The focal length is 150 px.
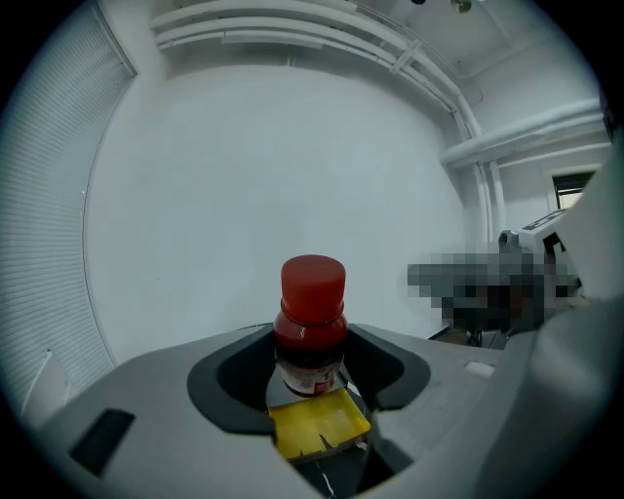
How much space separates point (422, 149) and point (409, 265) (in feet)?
3.78

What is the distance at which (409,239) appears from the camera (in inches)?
40.62

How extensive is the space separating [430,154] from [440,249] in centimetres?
98.4

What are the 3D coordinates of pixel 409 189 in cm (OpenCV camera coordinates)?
(78.2, -48.4, 101.6)

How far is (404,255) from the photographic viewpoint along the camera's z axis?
1021 millimetres

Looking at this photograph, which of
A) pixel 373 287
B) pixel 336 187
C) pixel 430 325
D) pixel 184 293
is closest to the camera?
pixel 184 293

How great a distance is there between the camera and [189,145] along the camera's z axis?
589mm

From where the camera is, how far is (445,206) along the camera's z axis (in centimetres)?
117.9

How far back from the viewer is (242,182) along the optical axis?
696 mm

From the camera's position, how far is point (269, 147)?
28.63 inches

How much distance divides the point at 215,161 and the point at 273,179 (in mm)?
341

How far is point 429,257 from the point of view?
1.11 metres

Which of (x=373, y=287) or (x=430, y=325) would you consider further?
(x=430, y=325)

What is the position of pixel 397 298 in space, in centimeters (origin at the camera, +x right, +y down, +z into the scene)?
(66.7, 38.8, 102.7)

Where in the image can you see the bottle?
[312, 322]

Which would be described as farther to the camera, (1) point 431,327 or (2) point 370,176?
(1) point 431,327

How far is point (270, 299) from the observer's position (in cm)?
75.9

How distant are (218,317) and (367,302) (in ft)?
3.01
